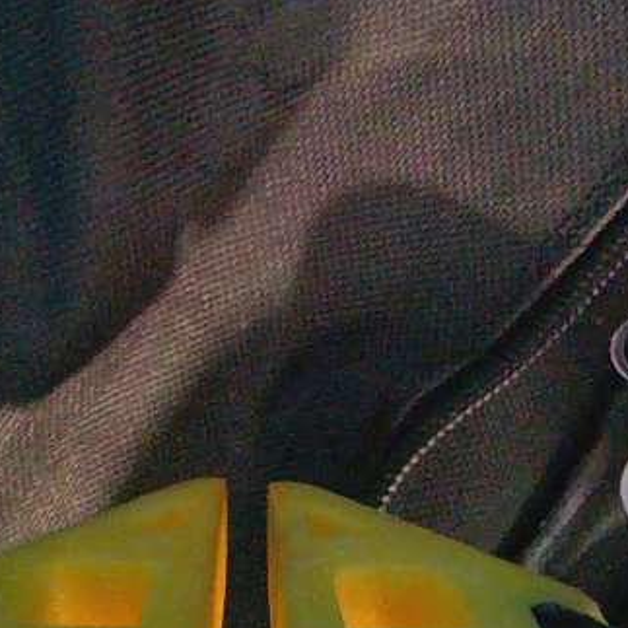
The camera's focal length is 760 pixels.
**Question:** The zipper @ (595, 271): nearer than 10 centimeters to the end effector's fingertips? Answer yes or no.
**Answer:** yes

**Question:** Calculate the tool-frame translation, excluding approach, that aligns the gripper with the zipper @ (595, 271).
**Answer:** right 4.2 centimeters, up 2.9 centimeters

